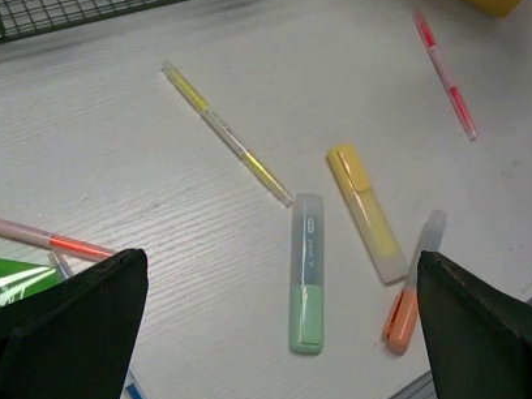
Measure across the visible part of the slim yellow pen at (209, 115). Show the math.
Actual size: about 15.3 cm
Edges: (164, 65), (290, 204)
Apparent size = sqrt((290 - 164)^2 + (204 - 65)^2) = 188 px
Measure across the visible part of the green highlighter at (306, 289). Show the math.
Actual size: about 11.8 cm
Edges: (306, 194), (306, 352)
Apparent size = 352 - 194 = 158 px
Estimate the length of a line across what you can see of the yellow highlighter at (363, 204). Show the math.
Actual size: about 11.6 cm
Edges: (338, 146), (397, 280)
Apparent size = sqrt((397 - 338)^2 + (280 - 146)^2) = 146 px
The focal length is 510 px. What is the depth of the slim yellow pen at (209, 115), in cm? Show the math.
Distance from the camera = focal length * actual size / apparent size = 510 * 15.3 / 188 = 41.5 cm
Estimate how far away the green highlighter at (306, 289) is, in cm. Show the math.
Distance from the camera = focal length * actual size / apparent size = 510 * 11.8 / 158 = 38.1 cm
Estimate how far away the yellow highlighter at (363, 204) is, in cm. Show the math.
Distance from the camera = focal length * actual size / apparent size = 510 * 11.6 / 146 = 40.5 cm
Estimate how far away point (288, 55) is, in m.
0.46
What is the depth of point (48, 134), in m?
0.37
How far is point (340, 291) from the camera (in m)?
0.39
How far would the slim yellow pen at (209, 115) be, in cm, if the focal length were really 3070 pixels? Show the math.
Distance from the camera = focal length * actual size / apparent size = 3070 * 15.3 / 188 = 249.8 cm
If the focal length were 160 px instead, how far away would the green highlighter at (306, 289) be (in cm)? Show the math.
Distance from the camera = focal length * actual size / apparent size = 160 * 11.8 / 158 = 11.9 cm
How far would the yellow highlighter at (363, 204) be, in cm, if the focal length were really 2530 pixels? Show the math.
Distance from the camera = focal length * actual size / apparent size = 2530 * 11.6 / 146 = 201.0 cm
